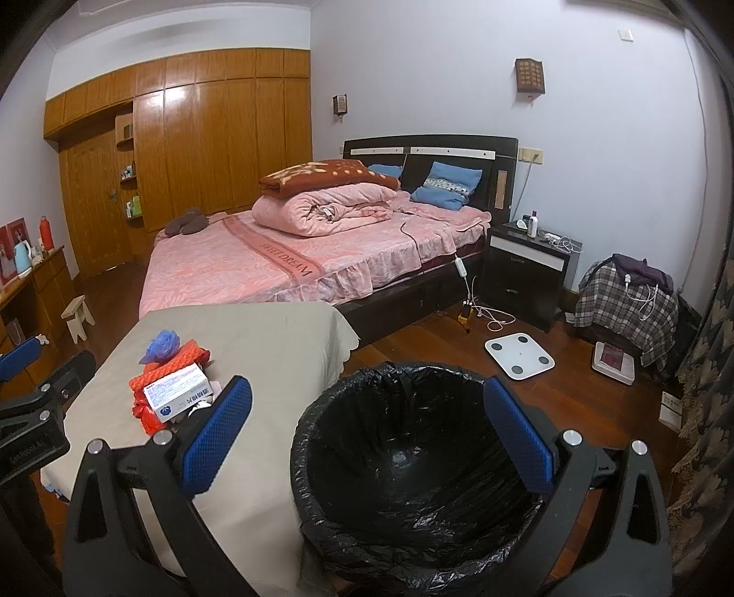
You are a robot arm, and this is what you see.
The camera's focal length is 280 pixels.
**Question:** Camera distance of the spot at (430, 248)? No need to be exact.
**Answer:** Around 1.4 m

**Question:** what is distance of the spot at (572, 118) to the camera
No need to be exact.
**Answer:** Around 1.0 m

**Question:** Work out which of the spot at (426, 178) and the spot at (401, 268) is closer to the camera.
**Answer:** The spot at (401, 268)

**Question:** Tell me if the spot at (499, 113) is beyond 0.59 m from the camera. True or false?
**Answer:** True

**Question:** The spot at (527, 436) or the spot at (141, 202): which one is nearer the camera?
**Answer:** The spot at (527, 436)

